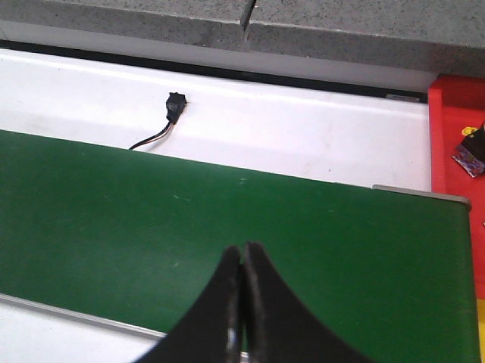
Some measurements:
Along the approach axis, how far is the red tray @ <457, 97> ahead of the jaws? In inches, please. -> That'd be 13.2 inches.
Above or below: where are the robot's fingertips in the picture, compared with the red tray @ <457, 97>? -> In the picture, the robot's fingertips are below the red tray @ <457, 97>.
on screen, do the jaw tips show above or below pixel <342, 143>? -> In the picture, the jaw tips are below pixel <342, 143>.
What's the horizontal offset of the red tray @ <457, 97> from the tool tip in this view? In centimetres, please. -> My estimate is 24.2 centimetres to the right.
